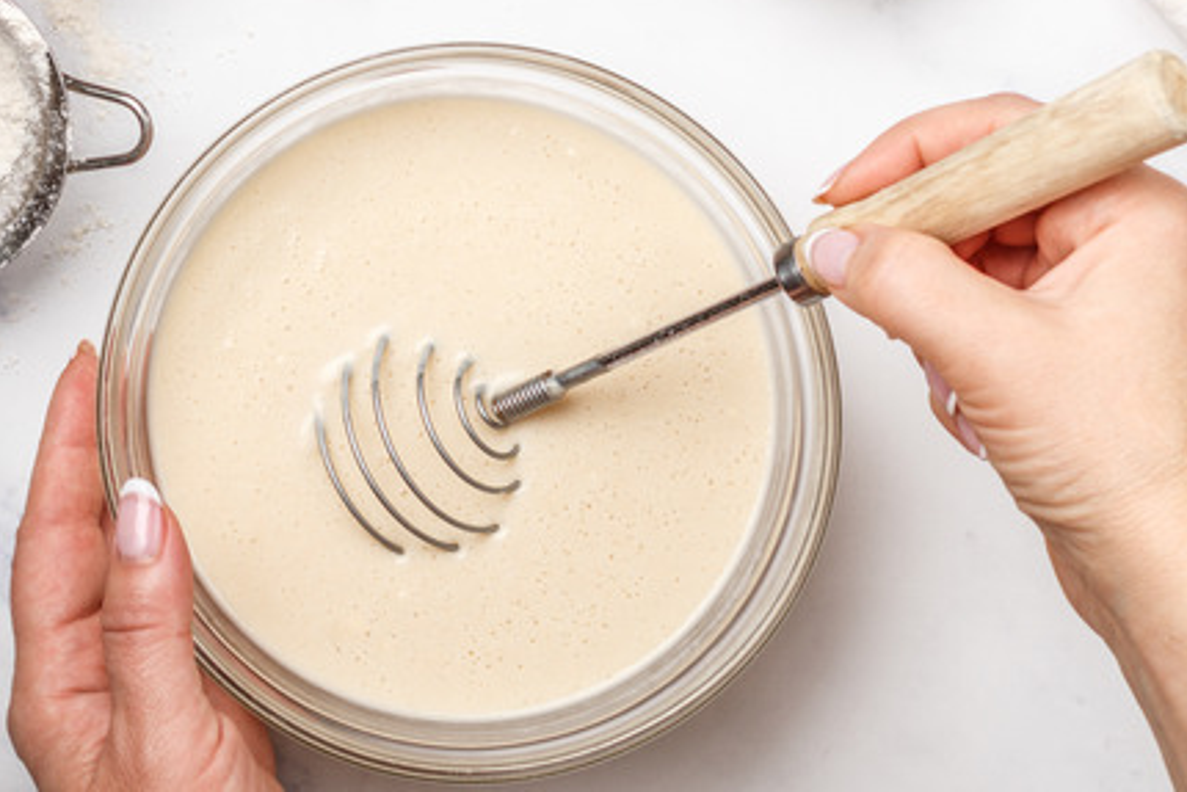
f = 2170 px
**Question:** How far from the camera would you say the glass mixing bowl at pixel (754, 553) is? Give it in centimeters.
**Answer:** 55.5 cm

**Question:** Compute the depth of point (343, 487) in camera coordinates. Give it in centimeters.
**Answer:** 54.8 cm

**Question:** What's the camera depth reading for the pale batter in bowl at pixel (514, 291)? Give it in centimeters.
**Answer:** 55.3 cm

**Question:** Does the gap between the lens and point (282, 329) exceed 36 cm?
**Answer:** Yes

